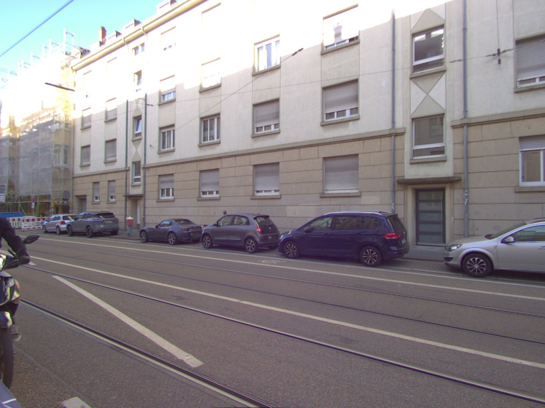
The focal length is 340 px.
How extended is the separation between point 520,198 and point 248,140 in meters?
11.9

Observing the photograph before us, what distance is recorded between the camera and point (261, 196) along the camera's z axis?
59.3ft

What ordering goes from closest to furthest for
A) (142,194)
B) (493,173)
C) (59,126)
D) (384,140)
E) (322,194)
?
(493,173)
(384,140)
(322,194)
(142,194)
(59,126)

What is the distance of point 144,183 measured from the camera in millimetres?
23686

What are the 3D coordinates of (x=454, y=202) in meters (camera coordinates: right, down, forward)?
(6.61, -0.05, 12.82)

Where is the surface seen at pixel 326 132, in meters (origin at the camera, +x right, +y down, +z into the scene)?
(2.46, -3.19, 15.75)

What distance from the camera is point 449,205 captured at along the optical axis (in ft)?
42.4

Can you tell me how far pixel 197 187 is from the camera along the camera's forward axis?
67.6 ft

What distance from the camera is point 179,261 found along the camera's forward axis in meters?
10.4

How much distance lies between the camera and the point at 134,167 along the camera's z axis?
24931mm

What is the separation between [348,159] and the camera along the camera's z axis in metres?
15.4

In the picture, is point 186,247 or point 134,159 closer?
point 186,247

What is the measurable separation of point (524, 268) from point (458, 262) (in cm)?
137

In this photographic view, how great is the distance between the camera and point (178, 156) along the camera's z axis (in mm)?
21709

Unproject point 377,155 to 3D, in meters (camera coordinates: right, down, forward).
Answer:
(4.36, -1.96, 14.42)

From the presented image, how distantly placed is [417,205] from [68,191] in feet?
94.7

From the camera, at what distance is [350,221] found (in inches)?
459

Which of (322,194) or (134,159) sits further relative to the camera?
(134,159)

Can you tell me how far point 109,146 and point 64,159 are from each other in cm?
579

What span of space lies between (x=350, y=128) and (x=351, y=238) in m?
6.14

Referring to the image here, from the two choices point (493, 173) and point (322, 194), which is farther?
point (322, 194)

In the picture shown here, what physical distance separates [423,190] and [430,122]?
382cm

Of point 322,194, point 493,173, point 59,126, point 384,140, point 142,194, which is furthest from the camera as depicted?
point 59,126
